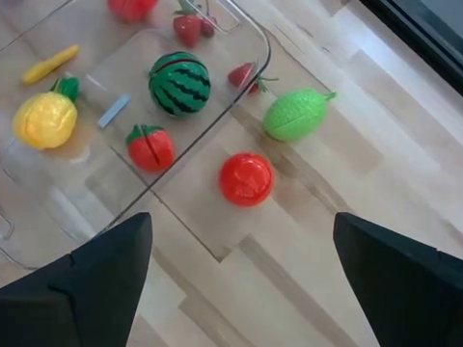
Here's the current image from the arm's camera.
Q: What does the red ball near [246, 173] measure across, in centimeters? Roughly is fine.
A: ~5 cm
